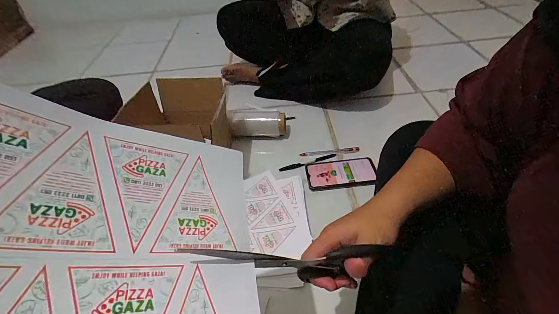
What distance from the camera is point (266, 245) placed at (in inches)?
20.16

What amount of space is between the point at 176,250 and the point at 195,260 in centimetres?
1.5

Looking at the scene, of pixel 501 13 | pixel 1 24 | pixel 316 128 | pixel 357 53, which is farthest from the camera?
pixel 1 24

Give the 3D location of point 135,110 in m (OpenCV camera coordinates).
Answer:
(-0.353, -0.113, 0.645)

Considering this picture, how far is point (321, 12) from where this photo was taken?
857mm

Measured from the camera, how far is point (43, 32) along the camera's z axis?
4.728ft

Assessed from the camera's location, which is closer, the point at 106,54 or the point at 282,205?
the point at 282,205

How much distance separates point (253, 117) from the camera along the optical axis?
716 mm

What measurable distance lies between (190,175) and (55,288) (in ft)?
0.354

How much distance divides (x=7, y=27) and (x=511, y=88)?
211.9 cm

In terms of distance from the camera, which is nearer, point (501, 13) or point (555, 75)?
point (555, 75)

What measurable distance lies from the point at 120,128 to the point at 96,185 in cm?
5.1

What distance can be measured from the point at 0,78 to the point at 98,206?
206.6 centimetres

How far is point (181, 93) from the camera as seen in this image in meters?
0.642

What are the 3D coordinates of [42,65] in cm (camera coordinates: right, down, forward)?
(-140.3, -54.0, 155.7)

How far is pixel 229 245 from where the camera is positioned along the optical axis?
20.4cm

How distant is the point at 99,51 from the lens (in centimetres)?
146.6

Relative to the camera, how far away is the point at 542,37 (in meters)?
0.254

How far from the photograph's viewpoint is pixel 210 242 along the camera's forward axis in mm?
199

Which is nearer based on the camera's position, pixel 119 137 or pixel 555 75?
pixel 119 137

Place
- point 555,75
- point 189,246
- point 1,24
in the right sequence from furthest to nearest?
point 1,24 → point 555,75 → point 189,246

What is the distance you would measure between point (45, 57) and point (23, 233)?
6.348 feet

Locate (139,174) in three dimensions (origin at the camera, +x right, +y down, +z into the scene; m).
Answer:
(-0.105, 0.013, 0.197)
